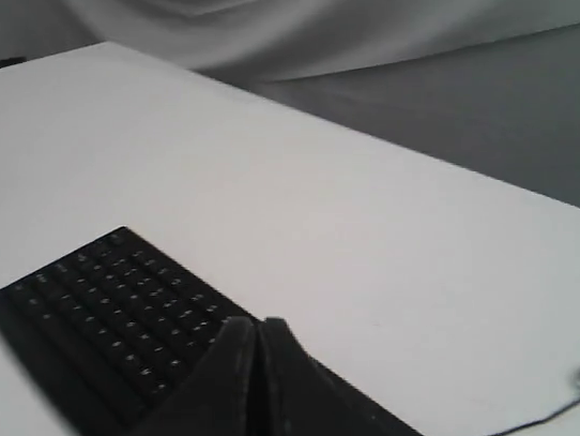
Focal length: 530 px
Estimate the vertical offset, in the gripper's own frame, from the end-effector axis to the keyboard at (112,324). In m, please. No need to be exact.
Move the gripper 0.14 meters down.
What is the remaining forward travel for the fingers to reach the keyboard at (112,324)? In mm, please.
Something like 269 millimeters.
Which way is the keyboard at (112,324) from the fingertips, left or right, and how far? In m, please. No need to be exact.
0.11 meters left.
